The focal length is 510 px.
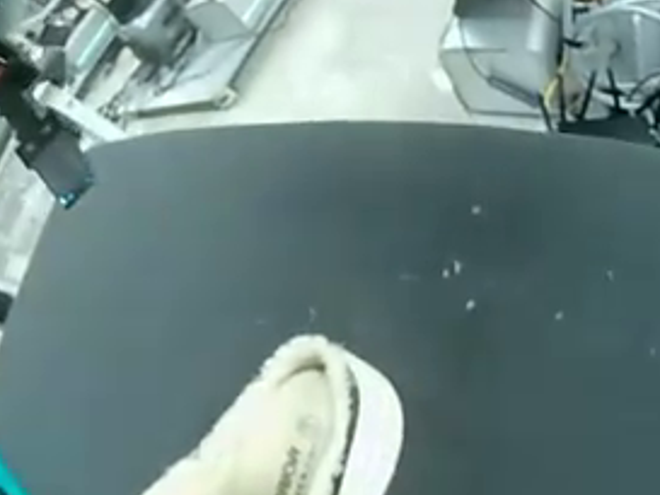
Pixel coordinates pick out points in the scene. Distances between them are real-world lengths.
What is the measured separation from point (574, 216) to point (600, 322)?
63 millimetres

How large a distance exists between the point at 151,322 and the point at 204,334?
0.068 m

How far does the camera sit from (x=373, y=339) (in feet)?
0.951

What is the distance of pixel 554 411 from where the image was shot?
22.2 cm

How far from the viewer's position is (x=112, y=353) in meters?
0.413

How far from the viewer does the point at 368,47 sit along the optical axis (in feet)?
5.265

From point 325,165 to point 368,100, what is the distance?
1.179 metres

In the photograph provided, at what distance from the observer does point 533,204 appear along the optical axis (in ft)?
0.910

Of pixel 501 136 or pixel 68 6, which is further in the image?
pixel 68 6

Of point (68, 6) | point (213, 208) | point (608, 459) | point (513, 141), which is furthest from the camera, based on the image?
point (68, 6)

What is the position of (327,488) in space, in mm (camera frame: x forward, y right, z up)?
(201, -1, -103)

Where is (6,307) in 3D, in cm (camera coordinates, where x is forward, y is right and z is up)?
(106.8, -79.0, -10.3)

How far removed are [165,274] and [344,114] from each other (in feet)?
3.860

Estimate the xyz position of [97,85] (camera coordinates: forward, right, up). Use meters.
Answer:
(2.742, -1.350, 1.037)

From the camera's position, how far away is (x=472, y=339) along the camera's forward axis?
260 millimetres

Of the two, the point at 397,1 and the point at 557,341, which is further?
the point at 397,1

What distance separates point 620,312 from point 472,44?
34.05 inches

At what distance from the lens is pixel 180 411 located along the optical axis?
1.126 feet

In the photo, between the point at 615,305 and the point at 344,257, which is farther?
the point at 344,257

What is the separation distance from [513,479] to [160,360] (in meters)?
0.274

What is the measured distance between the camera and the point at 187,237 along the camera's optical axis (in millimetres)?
420

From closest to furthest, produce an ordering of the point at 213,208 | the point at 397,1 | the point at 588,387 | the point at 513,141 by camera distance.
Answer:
the point at 588,387 < the point at 513,141 < the point at 213,208 < the point at 397,1

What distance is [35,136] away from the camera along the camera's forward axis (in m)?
0.213
